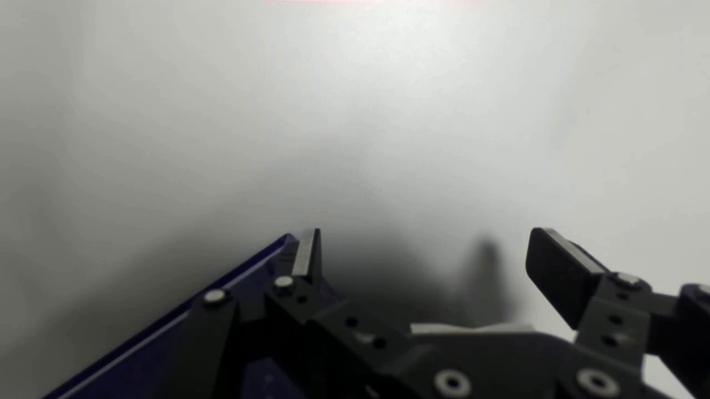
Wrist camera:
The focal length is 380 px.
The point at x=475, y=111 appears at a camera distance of 18 cm.
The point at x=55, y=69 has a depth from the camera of 17 cm.
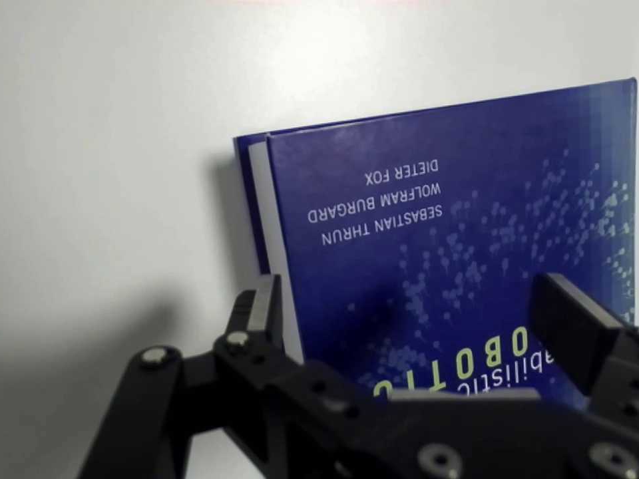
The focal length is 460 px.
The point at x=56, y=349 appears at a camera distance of 18 cm.
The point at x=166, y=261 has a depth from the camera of 19 cm.
